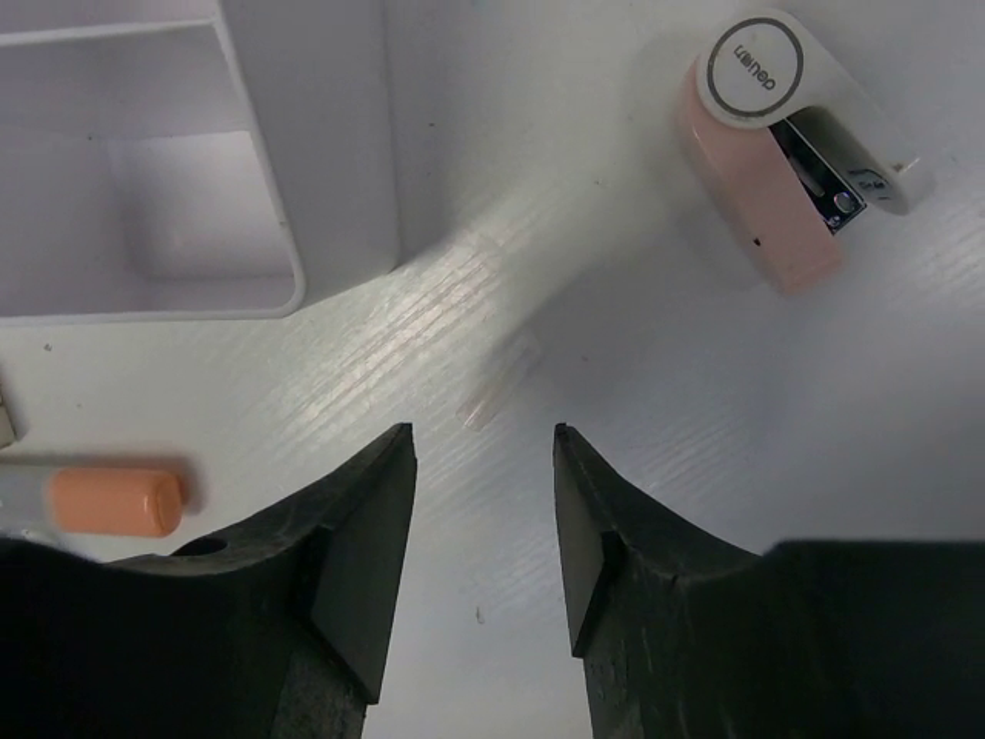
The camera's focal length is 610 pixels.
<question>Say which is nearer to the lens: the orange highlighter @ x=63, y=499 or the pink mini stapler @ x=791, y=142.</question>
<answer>It's the pink mini stapler.</answer>
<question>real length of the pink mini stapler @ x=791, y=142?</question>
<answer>Approximately 2.1 in.</answer>
